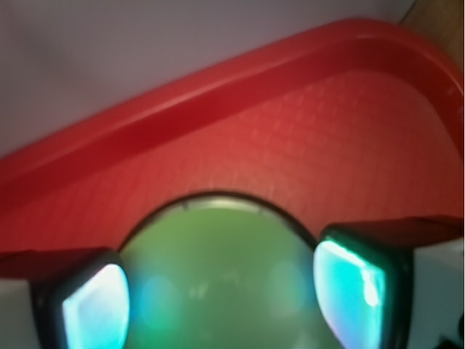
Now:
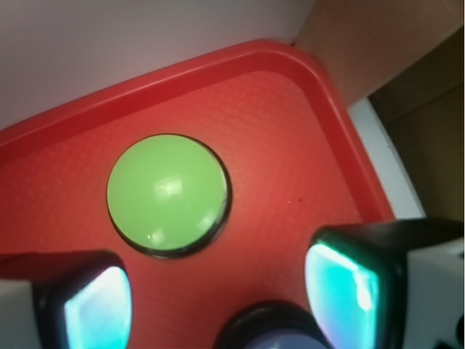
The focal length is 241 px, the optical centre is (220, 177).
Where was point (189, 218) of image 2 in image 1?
out of view
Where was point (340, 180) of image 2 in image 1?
out of view
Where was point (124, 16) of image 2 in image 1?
out of view
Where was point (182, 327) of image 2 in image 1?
out of view
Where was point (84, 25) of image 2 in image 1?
out of view
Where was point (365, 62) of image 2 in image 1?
out of view
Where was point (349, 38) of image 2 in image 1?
out of view
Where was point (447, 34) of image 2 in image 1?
out of view
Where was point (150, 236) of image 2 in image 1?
out of view
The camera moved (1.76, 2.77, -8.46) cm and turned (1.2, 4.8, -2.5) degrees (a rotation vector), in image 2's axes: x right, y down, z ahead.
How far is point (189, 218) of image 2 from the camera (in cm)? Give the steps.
In image 1: out of view, so can't triangulate
Depth ≈ 14.3 cm
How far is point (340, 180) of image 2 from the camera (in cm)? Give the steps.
In image 1: out of view, so can't triangulate
Depth ≈ 18.8 cm
